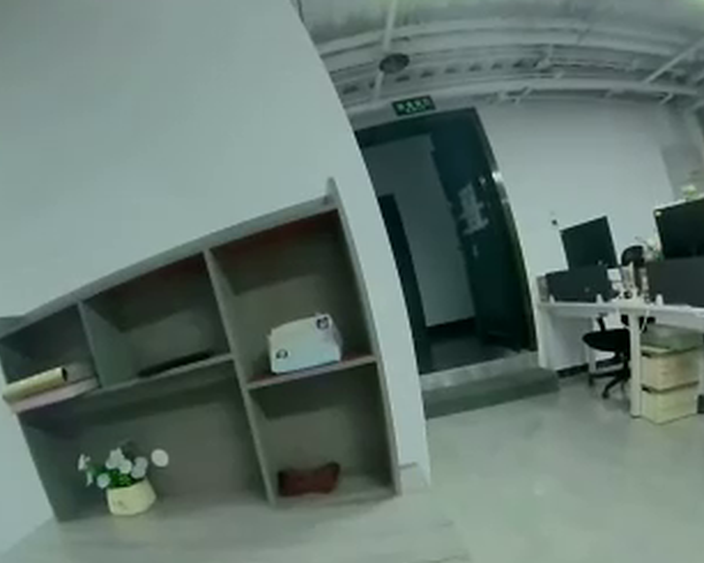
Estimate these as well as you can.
Q1. Estimate the camera's range to the desk located at [256, 552]. [millimeters]
A1. The desk located at [256, 552] sits about 441 millimeters away.

Q2. Estimate the distance from the camera to the spot at [182, 295]. [millimeters]
A2. That's 718 millimeters.

Q3. The spot at [180, 194] to the spot at [323, 378], how far, in millimeters?
A3. That's roughly 518 millimeters.

Q4. Estimate the camera's range to the spot at [491, 315]. [millimeters]
A4. 3854 millimeters from the camera.

Q5. Estimate the true distance between the desk located at [256, 552] and the spot at [417, 299]. [millimeters]
A5. Around 3653 millimeters.

Q6. Tell me the distance between the camera and the spot at [180, 194]. [millimeters]
A6. The camera is 740 millimeters from the spot at [180, 194].

Q7. Pick the farther one: the spot at [8, 419] or the spot at [417, 299].
A7. My answer is the spot at [417, 299].

